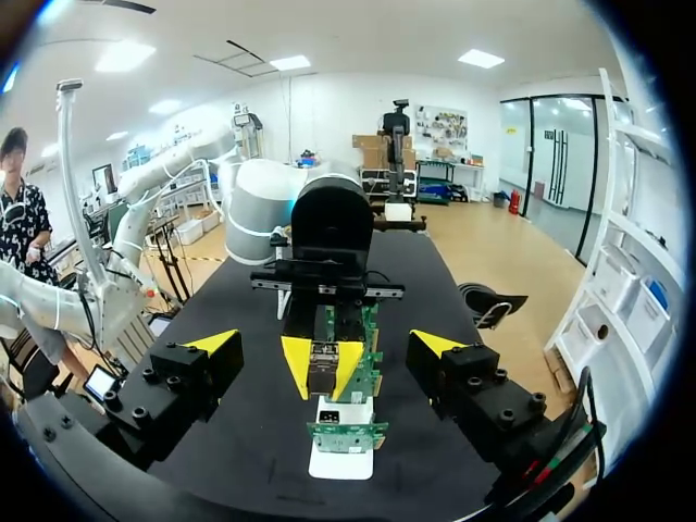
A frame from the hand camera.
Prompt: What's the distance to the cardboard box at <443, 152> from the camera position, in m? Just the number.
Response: 3.719

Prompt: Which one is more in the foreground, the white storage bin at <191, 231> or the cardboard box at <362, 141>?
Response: white storage bin

